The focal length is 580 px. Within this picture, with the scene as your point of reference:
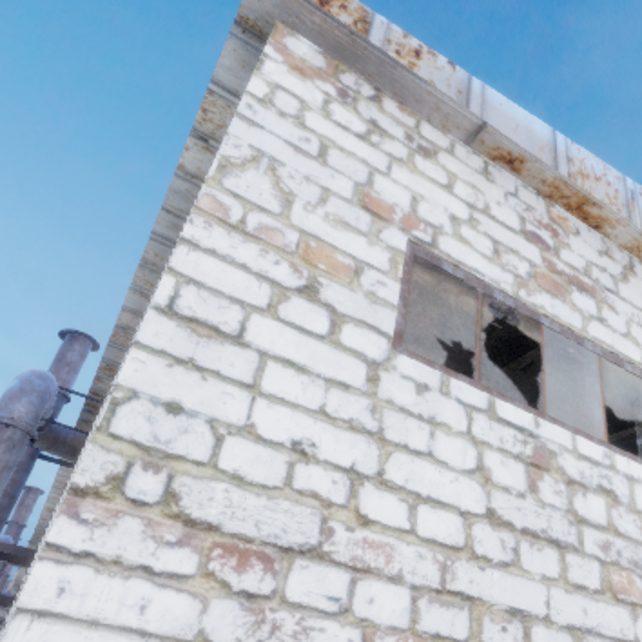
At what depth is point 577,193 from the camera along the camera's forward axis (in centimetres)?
565

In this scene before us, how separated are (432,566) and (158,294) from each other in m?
2.17

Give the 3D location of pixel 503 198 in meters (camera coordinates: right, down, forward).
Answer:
(1.73, -1.15, 5.38)

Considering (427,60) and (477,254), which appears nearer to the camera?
(477,254)

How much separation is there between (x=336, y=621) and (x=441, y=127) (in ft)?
14.2

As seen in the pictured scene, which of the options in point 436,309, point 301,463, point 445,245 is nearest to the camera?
point 301,463

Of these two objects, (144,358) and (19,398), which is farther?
(19,398)

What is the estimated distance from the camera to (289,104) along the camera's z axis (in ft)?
15.0

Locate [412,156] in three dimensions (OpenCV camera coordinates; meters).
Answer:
(0.81, -1.39, 5.01)

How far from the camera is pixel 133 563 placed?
2.59 metres

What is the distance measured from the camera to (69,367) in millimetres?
13265

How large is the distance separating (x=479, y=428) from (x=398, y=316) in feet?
3.18

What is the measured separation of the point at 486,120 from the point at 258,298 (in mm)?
3064

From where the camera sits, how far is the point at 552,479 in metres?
3.96

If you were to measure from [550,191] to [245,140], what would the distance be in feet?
10.5

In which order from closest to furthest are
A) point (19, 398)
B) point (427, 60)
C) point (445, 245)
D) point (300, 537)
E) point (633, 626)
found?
point (300, 537) < point (633, 626) < point (445, 245) < point (427, 60) < point (19, 398)

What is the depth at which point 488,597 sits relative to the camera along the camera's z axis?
3269mm

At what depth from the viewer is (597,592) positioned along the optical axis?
3.65m

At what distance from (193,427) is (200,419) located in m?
0.06

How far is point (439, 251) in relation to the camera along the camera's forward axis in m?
4.58

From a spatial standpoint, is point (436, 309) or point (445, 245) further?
point (436, 309)

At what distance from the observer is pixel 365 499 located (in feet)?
10.6

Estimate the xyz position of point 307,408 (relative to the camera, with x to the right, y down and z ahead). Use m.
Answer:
(-0.06, 0.51, 3.35)
